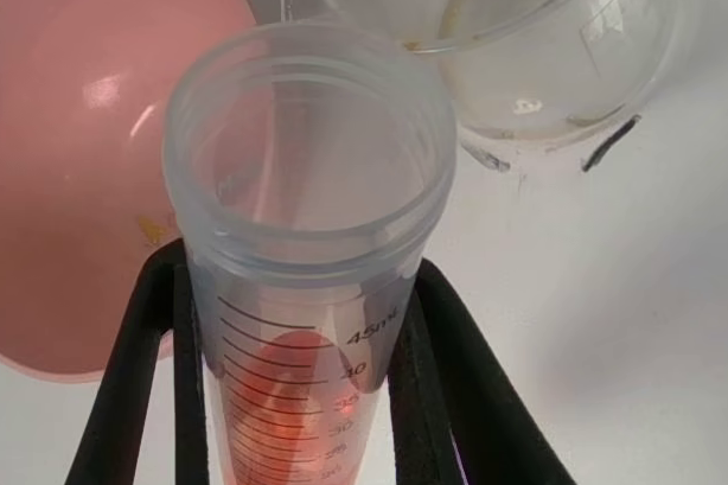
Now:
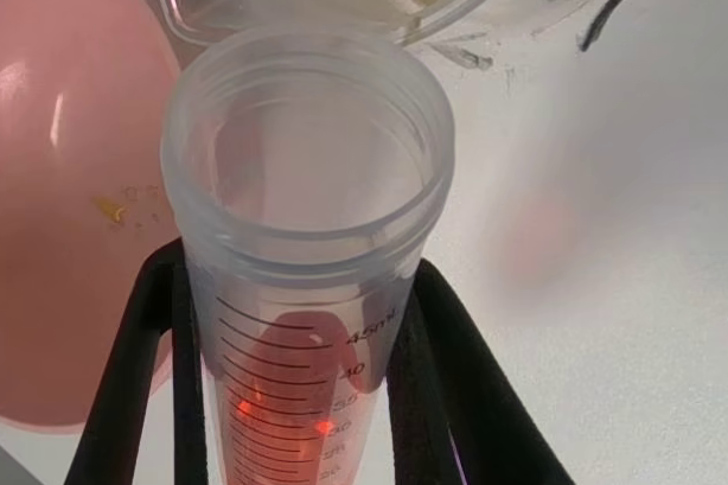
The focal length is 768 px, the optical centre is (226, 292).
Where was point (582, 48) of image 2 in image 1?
[585, 168]
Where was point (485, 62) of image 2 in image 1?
[504, 166]
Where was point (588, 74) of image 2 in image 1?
[586, 189]
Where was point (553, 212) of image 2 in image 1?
[537, 300]
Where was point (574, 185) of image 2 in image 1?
[559, 279]
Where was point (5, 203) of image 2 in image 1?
[61, 198]
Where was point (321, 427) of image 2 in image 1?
moved
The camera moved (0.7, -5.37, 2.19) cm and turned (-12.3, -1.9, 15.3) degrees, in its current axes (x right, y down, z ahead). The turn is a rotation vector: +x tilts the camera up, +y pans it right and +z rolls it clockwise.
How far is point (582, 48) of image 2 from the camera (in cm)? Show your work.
In image 1: (585, 168)
Lens distortion: small
Corrected for the turn = (585, 168) rotated by (12.3, 1.9, -15.3) degrees = (572, -117)
Disparity in y = -117 - 48 = -165 px
Pixels from centre = -117 - 292 = -409 px
Depth = (focal length · move down - pixels from centre · move ahead) / disparity = (768 · (-5.37) - (-409) · 2.19) / (-165) = (-4124.16 - (-895.71)) / (-165) = -3228.45 / (-165) = 19.6 cm
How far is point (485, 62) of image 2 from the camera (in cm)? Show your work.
In image 1: (504, 166)
Lens distortion: small
Corrected for the turn = (504, 166) rotated by (12.3, 1.9, -15.3) degrees = (484, -94)
Disparity in y = -94 - 62 = -156 px
Pixels from centre = -94 - 292 = -386 px
Depth = (focal length · move down - pixels from centre · move ahead) / disparity = (768 · (-5.37) - (-386) · 2.19) / (-156) = (-4124.16 - (-845.34)) / (-156) = -3278.82 / (-156) = 21.0 cm
